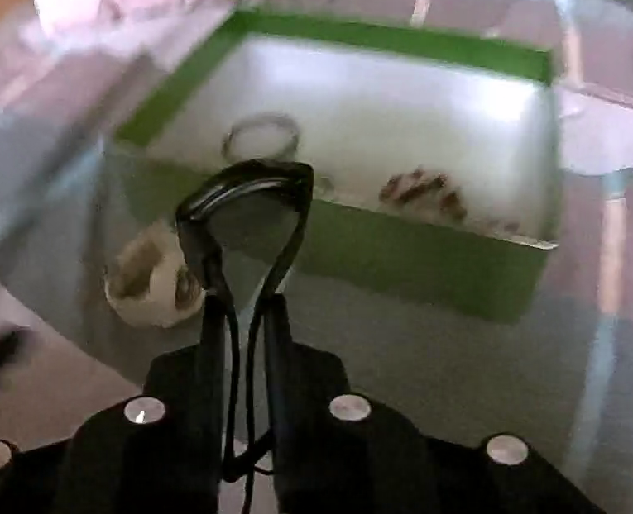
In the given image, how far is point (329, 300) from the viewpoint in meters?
0.305

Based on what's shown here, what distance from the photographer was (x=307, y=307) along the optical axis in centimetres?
30.2

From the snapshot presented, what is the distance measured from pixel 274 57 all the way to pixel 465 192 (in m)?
0.212

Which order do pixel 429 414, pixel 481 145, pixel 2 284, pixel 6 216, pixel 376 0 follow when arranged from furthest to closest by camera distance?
pixel 376 0 > pixel 481 145 > pixel 6 216 > pixel 2 284 > pixel 429 414

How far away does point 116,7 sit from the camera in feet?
1.700

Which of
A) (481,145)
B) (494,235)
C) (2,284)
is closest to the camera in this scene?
(494,235)

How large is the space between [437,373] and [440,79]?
9.55 inches

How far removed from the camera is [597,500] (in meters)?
0.217

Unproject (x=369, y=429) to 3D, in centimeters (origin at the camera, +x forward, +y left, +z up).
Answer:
(8.2, -0.9, -2.9)

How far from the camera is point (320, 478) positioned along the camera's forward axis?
0.077 metres

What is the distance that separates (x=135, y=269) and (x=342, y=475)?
10.28 inches

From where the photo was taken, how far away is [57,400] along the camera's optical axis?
0.263 metres

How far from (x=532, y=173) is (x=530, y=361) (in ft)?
0.432

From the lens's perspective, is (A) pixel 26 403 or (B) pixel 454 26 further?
(B) pixel 454 26

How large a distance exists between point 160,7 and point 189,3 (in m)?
0.036

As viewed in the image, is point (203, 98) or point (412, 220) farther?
point (203, 98)

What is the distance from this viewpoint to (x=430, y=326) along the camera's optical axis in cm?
29.1

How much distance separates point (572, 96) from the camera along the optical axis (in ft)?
1.358

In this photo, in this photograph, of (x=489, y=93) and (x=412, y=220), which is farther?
(x=489, y=93)

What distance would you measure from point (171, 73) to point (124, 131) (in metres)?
0.065

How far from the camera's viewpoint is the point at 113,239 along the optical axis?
33.8cm

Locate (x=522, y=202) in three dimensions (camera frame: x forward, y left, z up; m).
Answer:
(0.333, -0.144, 0.034)

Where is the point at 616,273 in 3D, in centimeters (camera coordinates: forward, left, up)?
(30.0, -20.2, -1.8)
